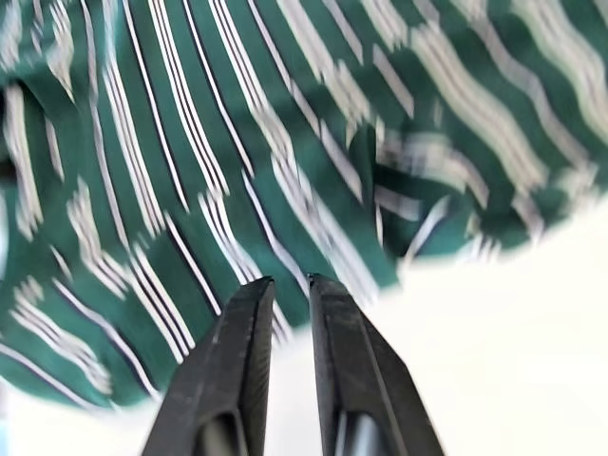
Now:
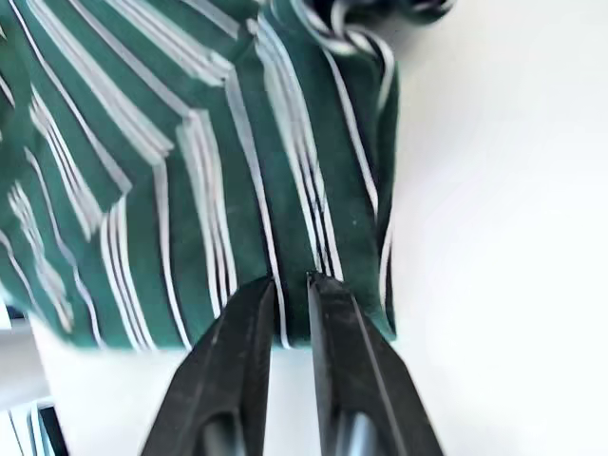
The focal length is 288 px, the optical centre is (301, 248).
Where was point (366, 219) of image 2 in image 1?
moved
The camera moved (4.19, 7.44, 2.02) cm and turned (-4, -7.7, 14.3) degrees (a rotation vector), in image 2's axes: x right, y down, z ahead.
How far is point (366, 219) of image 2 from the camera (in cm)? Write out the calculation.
In image 1: it moved, so can't triangulate
Depth ≈ 9.3 cm
